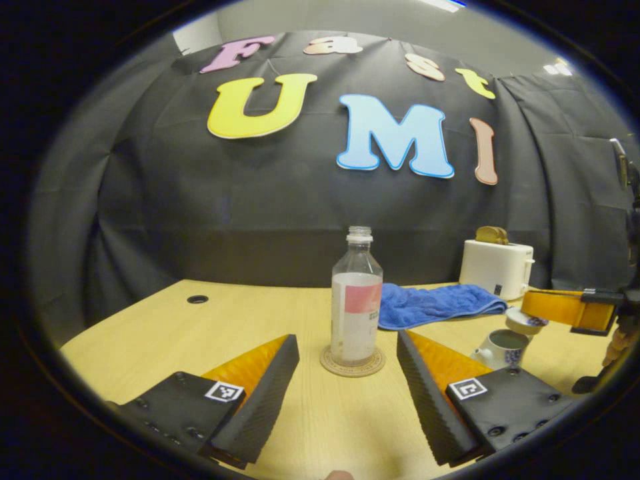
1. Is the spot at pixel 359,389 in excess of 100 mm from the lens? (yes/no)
yes
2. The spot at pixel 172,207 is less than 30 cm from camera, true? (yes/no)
no
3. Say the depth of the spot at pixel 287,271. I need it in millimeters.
The spot at pixel 287,271 sits about 573 mm away.
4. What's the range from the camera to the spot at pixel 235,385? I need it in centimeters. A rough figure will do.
Estimated at 7 cm.
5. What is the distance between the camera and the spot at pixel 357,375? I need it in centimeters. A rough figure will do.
22 cm or so.
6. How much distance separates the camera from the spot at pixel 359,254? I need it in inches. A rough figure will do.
The depth is 9 in.
